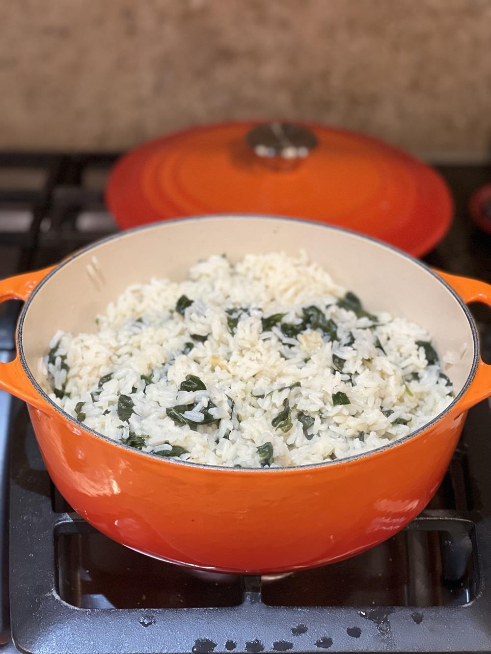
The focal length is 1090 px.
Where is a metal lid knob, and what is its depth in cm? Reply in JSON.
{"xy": [281, 144], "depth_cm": 82.7}
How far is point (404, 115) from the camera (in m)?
0.962
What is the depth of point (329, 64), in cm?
92.8
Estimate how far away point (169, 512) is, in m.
0.548
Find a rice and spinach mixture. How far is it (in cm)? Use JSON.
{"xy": [247, 367], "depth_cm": 62.3}
